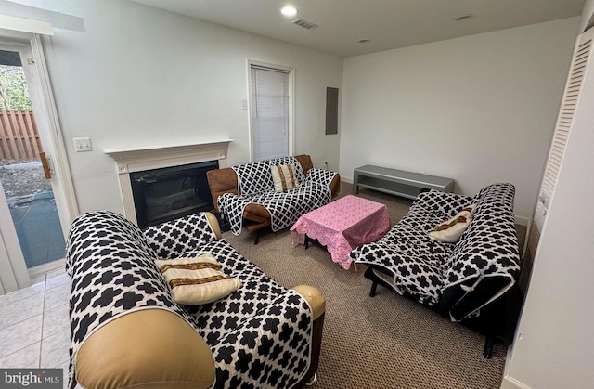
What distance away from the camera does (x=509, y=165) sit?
3418 mm

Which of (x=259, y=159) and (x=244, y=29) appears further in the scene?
(x=259, y=159)

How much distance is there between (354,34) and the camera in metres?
3.39

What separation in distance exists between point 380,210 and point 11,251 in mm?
3357

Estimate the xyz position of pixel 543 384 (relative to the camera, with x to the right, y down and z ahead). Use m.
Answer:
(1.20, 0.92, 1.23)

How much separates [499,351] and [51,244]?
3.84 meters

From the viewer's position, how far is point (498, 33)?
3205 mm

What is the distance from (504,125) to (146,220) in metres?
4.72

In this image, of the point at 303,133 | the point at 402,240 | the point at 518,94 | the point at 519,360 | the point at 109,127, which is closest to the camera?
the point at 519,360

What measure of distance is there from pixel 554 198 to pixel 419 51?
3.67 meters

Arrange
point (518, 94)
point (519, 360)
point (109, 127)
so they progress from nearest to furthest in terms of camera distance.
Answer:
point (519, 360), point (109, 127), point (518, 94)

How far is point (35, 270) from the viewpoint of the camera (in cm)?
234

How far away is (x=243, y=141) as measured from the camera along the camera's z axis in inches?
144

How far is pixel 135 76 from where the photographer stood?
2611 mm

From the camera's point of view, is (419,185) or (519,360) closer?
(519,360)

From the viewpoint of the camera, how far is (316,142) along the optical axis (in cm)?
478

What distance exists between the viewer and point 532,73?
10.1ft

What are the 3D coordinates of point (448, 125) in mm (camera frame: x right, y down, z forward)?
(2303, -1042, 3836)

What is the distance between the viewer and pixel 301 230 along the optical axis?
2672 millimetres

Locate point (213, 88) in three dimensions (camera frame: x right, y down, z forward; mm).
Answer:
(-1063, -1338, 3197)

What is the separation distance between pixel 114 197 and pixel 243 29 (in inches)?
101

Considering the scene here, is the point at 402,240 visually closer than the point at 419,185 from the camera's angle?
Yes

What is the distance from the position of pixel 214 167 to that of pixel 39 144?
167cm
